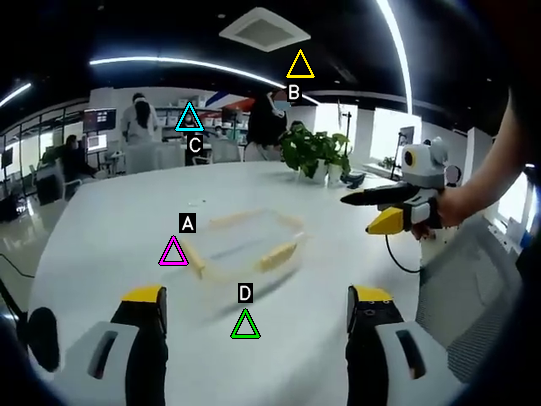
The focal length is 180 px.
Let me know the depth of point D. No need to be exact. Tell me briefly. About 7 in.
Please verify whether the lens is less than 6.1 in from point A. No.
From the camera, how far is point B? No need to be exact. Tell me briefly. Depth: 129 in.
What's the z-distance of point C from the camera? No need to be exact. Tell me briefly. That's 159 in.
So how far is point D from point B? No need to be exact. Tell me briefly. Close to 190 in.
